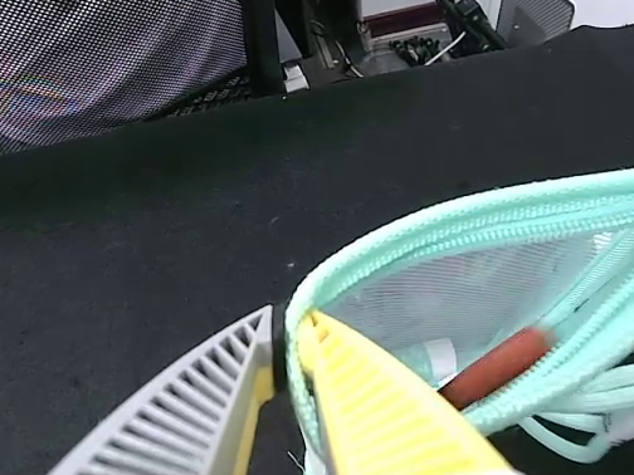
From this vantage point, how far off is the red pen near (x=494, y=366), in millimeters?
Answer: 167 mm
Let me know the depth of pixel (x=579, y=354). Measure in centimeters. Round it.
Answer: 16 cm
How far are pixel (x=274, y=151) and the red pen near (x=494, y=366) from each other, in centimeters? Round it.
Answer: 31 cm
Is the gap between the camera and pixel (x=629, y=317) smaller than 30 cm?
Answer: yes
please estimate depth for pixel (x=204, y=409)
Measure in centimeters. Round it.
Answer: 10 cm
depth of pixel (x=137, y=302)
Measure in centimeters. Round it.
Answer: 39 cm
